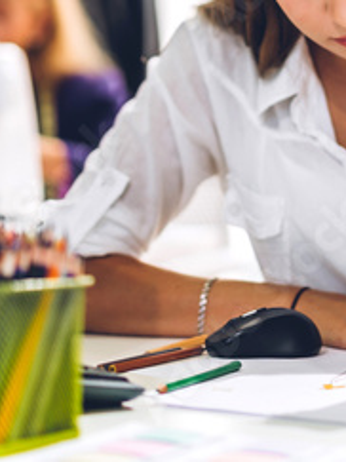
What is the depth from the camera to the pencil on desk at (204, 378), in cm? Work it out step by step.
Edge pixels: (158, 392), (242, 363)
Real size across the line of sight ~ 6.9 cm
Size in the image = sqrt((242 - 158)**2 + (392 - 363)**2) = 89 px
Focal length ~ 920 px
Distance = focal length * real size / size in the image = 920 * 6.9 / 89 = 71.3 cm
